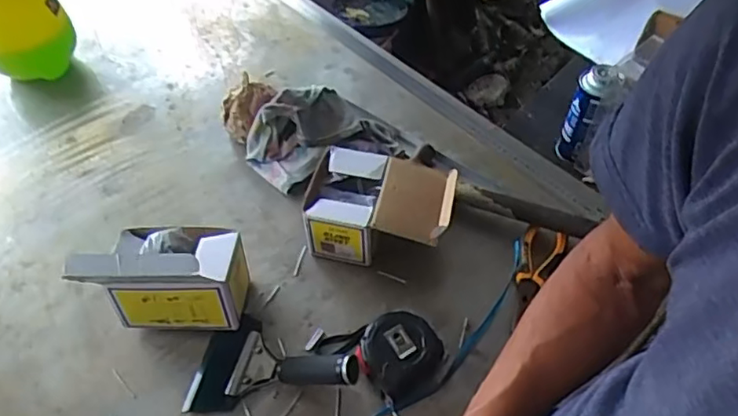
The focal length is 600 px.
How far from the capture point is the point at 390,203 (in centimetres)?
68.8

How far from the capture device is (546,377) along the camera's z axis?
49.0 cm

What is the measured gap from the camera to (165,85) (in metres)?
0.94

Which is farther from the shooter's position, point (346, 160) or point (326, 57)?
point (326, 57)

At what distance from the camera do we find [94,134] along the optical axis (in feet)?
2.87

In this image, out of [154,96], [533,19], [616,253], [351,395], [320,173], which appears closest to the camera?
[616,253]

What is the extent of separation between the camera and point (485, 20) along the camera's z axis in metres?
2.24

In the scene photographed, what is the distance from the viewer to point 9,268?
2.416 feet

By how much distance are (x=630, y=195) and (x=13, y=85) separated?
91.7 centimetres

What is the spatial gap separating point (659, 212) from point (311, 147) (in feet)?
1.74

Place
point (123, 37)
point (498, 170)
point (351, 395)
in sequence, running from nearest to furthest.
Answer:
point (351, 395) < point (498, 170) < point (123, 37)

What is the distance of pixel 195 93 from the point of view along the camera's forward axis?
36.83 inches

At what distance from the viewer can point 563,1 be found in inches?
52.73

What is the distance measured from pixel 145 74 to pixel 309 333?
20.55 inches

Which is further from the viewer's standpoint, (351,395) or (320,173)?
(320,173)

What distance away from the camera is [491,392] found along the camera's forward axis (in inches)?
19.65

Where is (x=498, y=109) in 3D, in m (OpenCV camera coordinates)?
(0.416, -0.317, 1.937)

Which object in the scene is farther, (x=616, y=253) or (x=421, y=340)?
(x=421, y=340)

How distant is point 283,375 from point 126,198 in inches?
13.57

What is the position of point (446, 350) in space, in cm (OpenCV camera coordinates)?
(8.6, 15.9, 67.0)

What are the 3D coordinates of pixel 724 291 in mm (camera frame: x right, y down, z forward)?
(148, 35, 248)

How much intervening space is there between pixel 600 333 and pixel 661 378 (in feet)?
0.65

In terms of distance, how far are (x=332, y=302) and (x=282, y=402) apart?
0.415ft
